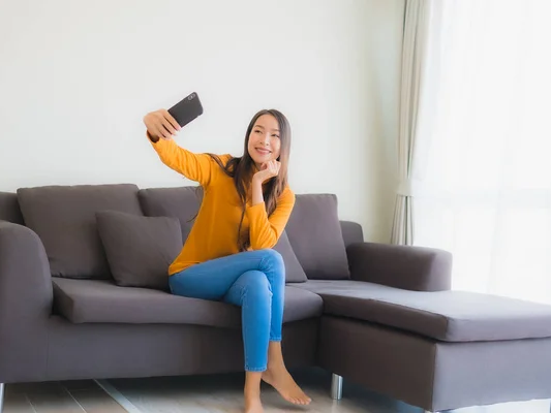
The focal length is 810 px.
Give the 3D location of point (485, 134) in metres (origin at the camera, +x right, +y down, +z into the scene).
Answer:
(1.03, -0.35, 4.01)

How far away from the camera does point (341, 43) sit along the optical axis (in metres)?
4.56

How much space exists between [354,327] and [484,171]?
1.28 m

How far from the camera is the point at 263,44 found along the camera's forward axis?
4328mm

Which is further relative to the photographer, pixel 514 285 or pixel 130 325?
pixel 514 285

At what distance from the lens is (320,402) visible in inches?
128

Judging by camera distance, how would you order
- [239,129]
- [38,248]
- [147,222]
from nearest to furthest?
[38,248]
[147,222]
[239,129]

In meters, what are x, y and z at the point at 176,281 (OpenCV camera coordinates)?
(-0.38, 0.29, 3.12)

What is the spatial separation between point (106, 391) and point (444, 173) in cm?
209

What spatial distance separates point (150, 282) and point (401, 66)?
6.90 ft

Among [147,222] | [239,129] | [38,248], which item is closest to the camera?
[38,248]

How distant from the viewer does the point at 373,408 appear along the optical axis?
10.5ft

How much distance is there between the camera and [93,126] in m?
3.92

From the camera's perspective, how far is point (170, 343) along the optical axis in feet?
9.97

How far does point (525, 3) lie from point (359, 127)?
3.87 feet

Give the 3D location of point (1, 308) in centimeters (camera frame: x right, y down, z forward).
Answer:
(-94, 35, 277)

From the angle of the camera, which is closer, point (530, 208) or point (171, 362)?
point (171, 362)

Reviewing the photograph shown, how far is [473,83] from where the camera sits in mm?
4092

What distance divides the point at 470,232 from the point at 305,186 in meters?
0.94

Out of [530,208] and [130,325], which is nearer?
[130,325]

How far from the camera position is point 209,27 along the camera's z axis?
4.18m

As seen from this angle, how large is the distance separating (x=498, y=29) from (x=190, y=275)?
200 centimetres

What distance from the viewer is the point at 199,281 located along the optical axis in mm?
3067
